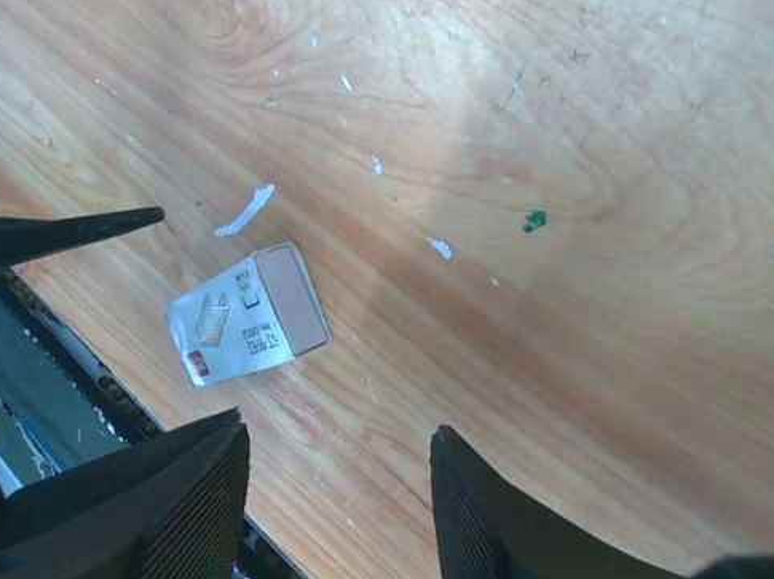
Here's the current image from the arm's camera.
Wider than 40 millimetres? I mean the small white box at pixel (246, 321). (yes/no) No
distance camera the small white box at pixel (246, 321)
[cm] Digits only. 19.3
